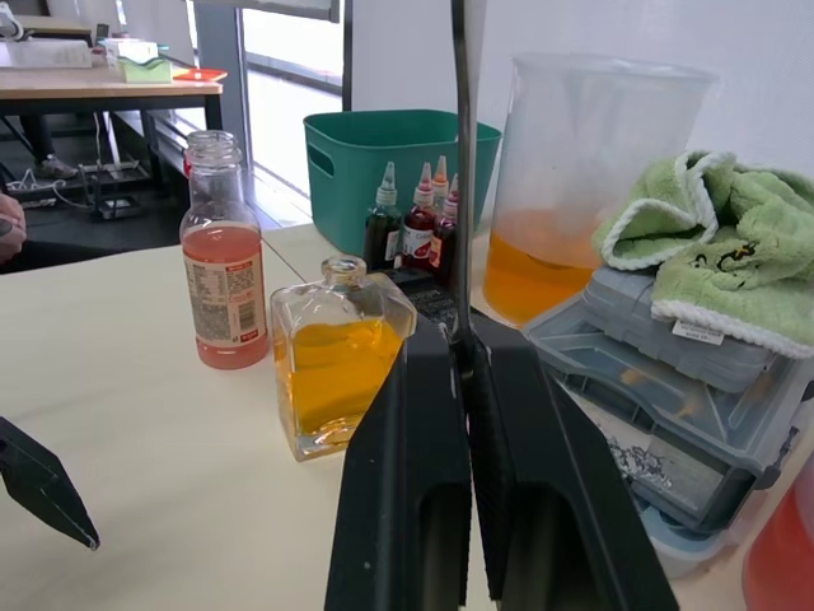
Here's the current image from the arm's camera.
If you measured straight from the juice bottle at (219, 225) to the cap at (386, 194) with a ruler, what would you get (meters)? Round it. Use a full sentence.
Between the juice bottle at (219, 225) and the cap at (386, 194), the distance is 0.20 meters.

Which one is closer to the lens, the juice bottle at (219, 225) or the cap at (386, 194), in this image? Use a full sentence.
Measured from the camera, the closer of the juice bottle at (219, 225) and the cap at (386, 194) is the juice bottle.

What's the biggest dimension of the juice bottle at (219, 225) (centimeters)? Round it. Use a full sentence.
Measured end to end, the juice bottle at (219, 225) is approximately 19 centimeters.

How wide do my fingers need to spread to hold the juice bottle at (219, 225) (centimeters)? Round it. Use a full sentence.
The span of the juice bottle at (219, 225) from edge to edge is 6 centimeters.

